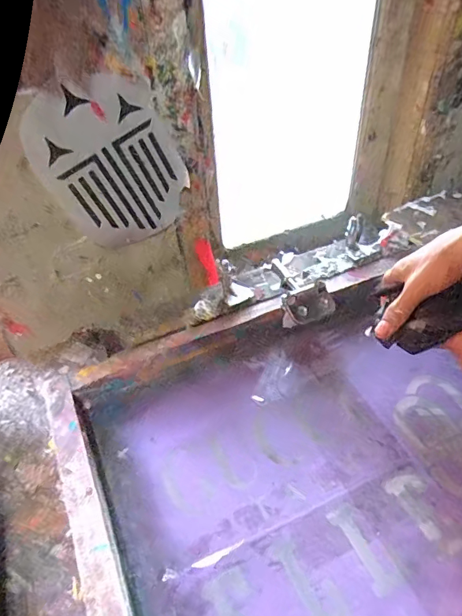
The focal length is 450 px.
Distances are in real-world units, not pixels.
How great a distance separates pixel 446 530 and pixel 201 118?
544 millimetres

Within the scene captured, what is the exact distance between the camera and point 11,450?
0.513m

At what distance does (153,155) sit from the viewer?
0.575 m

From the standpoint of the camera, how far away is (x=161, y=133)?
562mm

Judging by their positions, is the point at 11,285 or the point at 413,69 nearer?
the point at 11,285

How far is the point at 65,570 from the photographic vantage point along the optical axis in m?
0.424

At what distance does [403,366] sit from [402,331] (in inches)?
4.40

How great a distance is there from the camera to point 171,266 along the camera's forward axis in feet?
2.315

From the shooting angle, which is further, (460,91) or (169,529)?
(460,91)

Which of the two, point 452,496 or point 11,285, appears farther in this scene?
point 11,285

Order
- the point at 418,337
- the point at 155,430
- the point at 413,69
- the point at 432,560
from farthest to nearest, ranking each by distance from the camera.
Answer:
the point at 413,69, the point at 155,430, the point at 418,337, the point at 432,560

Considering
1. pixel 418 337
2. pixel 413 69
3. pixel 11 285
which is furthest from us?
pixel 413 69

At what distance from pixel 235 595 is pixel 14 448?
0.962ft

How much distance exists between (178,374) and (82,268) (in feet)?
0.736

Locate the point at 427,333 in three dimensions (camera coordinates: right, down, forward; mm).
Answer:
(200, 26, 459)

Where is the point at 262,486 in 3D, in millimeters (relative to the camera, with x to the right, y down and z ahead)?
(33, 185, 469)

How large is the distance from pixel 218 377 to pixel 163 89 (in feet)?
1.146

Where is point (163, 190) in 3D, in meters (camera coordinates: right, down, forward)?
(-0.091, -0.159, 0.613)

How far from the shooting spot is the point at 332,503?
1.483ft

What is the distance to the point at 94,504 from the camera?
1.390ft

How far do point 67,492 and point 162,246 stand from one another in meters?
0.362

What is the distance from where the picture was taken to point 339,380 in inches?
21.97

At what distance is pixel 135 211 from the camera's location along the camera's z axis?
1.995 feet
